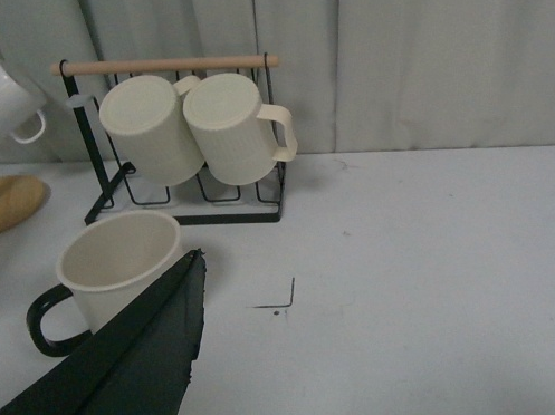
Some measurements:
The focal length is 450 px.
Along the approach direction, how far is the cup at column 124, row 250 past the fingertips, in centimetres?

Around 23.0 cm.

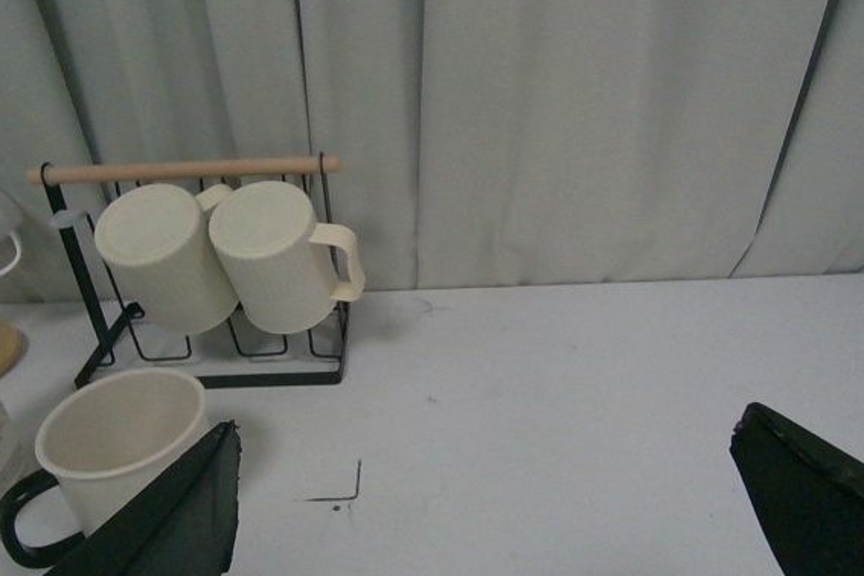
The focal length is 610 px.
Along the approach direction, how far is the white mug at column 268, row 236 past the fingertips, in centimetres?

Around 30.7 cm.

